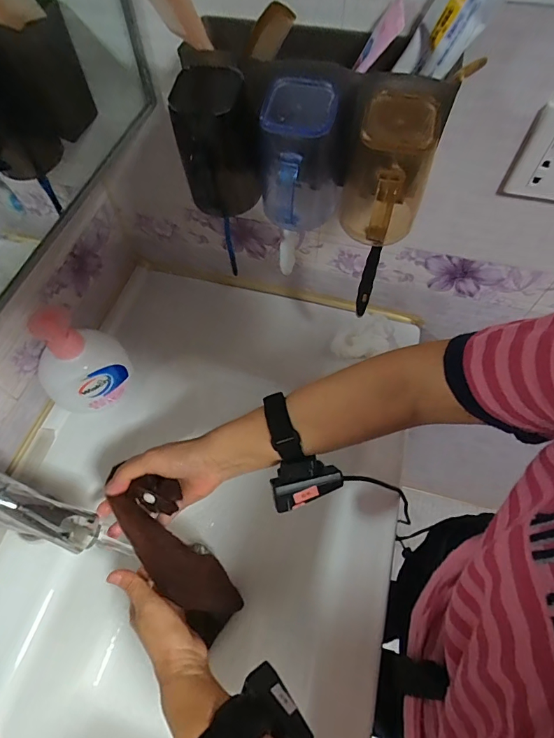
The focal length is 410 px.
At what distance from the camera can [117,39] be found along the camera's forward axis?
1.349 feet

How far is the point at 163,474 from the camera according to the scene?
41.2 centimetres

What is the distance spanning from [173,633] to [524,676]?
27.9 cm

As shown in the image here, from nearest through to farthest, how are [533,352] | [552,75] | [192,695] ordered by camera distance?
1. [533,352]
2. [192,695]
3. [552,75]

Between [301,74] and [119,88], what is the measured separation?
251mm

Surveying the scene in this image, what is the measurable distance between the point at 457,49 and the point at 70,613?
73.9 cm

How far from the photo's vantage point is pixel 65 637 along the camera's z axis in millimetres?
523

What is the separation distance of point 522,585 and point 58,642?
0.543m

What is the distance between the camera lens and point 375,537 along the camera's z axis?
499 mm

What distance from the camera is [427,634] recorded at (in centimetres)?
36.9

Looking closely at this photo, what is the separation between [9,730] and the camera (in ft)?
1.404

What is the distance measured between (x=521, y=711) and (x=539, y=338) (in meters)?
0.223

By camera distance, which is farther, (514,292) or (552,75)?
(514,292)

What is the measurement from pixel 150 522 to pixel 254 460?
0.122 meters

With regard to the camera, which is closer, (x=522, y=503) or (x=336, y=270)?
(x=522, y=503)

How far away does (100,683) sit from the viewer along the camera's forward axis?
511 mm

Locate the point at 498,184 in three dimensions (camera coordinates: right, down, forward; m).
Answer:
(0.231, -0.193, 0.428)

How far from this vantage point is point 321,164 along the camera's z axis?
38.3cm

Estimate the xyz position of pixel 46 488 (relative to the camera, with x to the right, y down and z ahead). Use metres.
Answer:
(-0.283, 0.146, 0.504)

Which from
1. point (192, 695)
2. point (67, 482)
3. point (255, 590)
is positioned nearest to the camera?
point (192, 695)

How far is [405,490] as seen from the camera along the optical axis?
1.317 metres

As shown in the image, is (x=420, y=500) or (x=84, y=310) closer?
(x=84, y=310)

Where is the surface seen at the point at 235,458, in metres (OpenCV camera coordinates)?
(-0.042, 0.091, 0.415)
